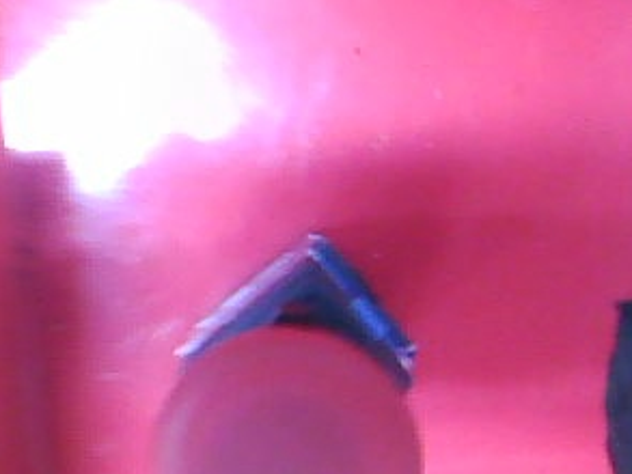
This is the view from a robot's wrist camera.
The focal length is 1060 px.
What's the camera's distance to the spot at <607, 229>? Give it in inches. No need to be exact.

Approximately 9 inches

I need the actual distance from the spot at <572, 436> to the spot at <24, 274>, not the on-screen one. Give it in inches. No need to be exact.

Approximately 5 inches

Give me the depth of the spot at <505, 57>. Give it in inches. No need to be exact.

Approximately 9 inches

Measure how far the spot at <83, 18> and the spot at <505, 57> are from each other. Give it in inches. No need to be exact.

Approximately 4 inches

